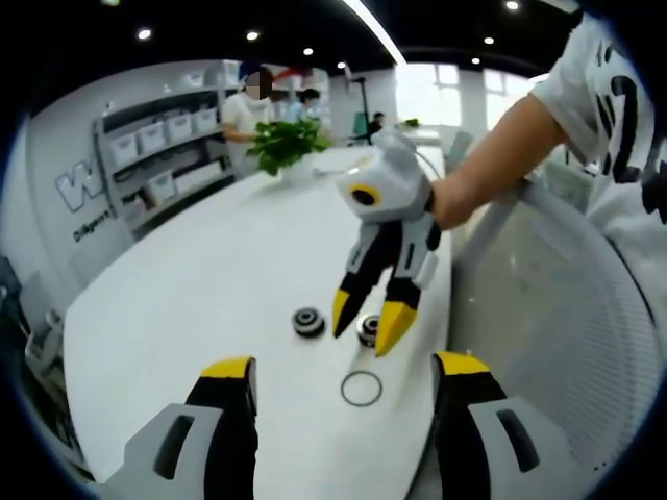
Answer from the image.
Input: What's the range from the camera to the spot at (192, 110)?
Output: 182.1 centimetres
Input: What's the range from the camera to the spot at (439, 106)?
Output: 378.0 centimetres
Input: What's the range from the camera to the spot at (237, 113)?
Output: 130.4 centimetres
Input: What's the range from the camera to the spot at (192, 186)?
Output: 201.1 centimetres
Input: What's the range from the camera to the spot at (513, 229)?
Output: 25.5 centimetres
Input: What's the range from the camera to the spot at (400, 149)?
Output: 16.5 centimetres
